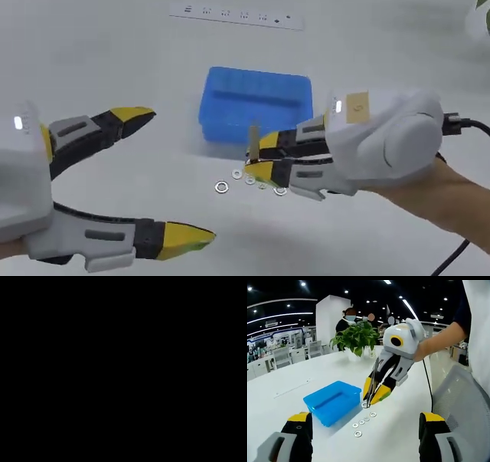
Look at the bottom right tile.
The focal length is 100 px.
From where the picture was taken, the green plant seen at x=356, y=339 is about 654 millimetres away.
Of pixel x=368, y=420 and pixel x=416, y=324, nearest the camera position is pixel x=416, y=324.
The distance from pixel x=416, y=324 to the green plant seen at x=356, y=339 is 532 millimetres.
Pixel x=326, y=439 lies at roughly 185 millimetres from the camera.
From pixel x=368, y=420 to pixel x=286, y=373 it is 735 millimetres.
Taking pixel x=407, y=392 as the reference, pixel x=298, y=357 is farther away by 1749 millimetres.
The depth of pixel x=286, y=373 is 583 millimetres.
Pixel x=374, y=413 lies at roughly 282 millimetres from the camera.
